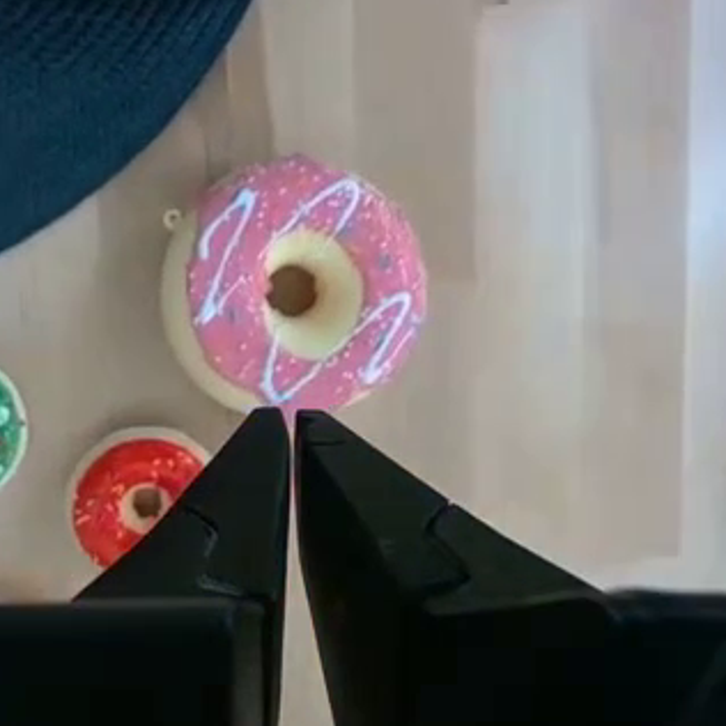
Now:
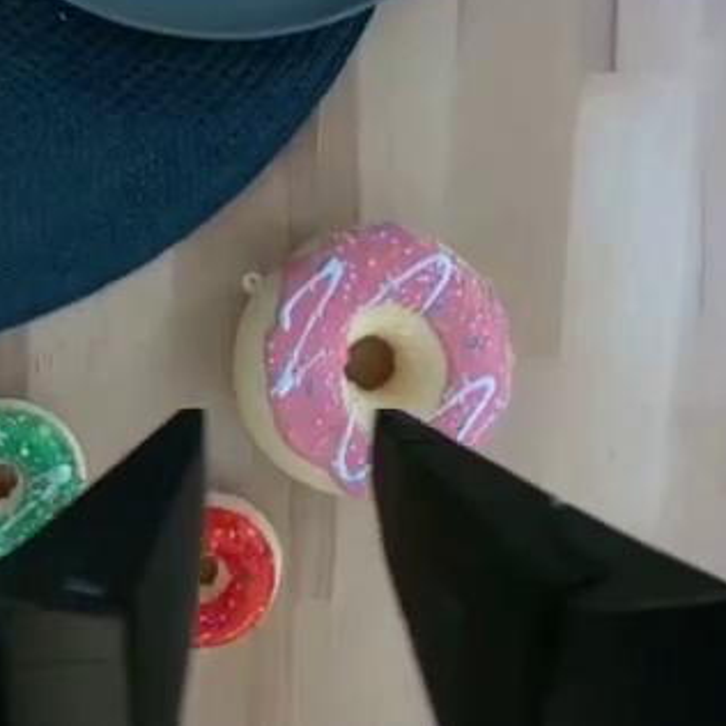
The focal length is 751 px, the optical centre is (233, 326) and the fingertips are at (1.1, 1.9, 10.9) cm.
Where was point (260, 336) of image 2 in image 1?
[182, 269]
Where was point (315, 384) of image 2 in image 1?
[236, 310]
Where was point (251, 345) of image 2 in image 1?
[176, 280]
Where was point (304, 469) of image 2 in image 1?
[233, 394]
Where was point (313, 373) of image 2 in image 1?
[234, 300]
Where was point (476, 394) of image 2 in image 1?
[392, 310]
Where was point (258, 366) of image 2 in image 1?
[182, 299]
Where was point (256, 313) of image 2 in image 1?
[177, 249]
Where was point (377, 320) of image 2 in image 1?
[293, 247]
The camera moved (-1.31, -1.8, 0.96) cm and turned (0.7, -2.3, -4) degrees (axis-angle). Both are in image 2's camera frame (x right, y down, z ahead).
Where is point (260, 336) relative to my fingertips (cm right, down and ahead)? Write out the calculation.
In image 1: (182, 269)
Lens distortion: small
Without the rotation = (182, 269) rotated by (-0.7, 2.3, 4) degrees = (216, 276)
Shift in y = 276 - 336 = -60 px
Pixels from centre = 276 - 326 = -50 px
Depth = (focal length · move down - pixels from centre · move ahead) / shift = (751 · (-1.8) - (-50) · 0.96) / (-60) = (-1351.8 - (-48)) / (-60) = -1303.8 / (-60) = 21.7 cm
Right of the camera = (x - centre x) · depth / focal length = (260 - 233) · 21.7 / 751 = 0.8 cm
Down from the camera = (y - centre y) · depth / focal length = (336 - 326) · 21.7 / 751 = 0.3 cm
Offset = (right, down, depth) - fingertips = (0.8, 0.3, 21.7) - (1.1, 1.9, 10.9) = (-0.3, -1.6, 10.8) cm
If I closed now, would that point be between the fingertips? no
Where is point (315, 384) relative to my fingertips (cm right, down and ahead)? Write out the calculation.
In image 1: (236, 310)
Lens distortion: small
Without the rotation = (236, 310) rotated by (-0.7, 2.3, 4) degrees = (267, 320)
Shift in y = 320 - 384 = -64 px
Pixels from centre = 320 - 326 = -6 px
Depth = (focal length · move down - pixels from centre · move ahead) / shift = (751 · (-1.8) - (-6) · 0.96) / (-64) = (-1351.8 - (-5.76)) / (-64) = -1346.04 / (-64) = 21.0 cm
Right of the camera = (x - centre x) · depth / focal length = (315 - 233) · 21.0 / 751 = 2.3 cm
Down from the camera = (y - centre y) · depth / focal length = (384 - 326) · 21.0 / 751 = 1.6 cm
Offset = (right, down, depth) - fingertips = (2.3, 1.6, 21.0) - (1.1, 1.9, 10.9) = (1.2, -0.3, 10.1) cm
If I closed now, would that point be between the fingertips? no
